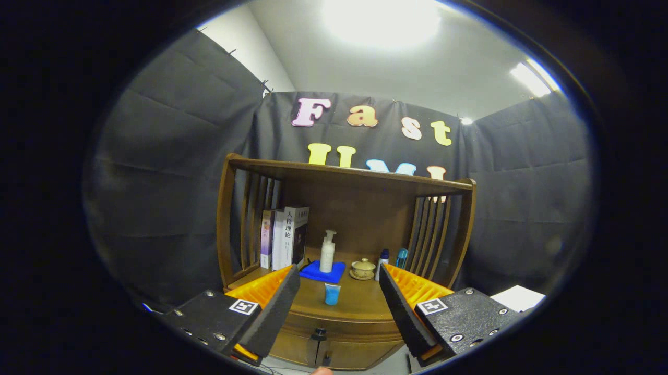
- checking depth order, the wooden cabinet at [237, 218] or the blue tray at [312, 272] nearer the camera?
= blue tray
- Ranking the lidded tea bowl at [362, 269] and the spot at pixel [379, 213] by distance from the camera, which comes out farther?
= spot at pixel [379, 213]
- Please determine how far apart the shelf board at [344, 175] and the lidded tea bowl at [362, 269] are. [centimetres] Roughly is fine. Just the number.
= 38
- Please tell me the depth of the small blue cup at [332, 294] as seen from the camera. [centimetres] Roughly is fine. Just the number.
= 35
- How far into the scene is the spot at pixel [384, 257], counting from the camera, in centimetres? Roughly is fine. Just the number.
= 51
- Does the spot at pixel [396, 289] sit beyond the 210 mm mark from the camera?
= no
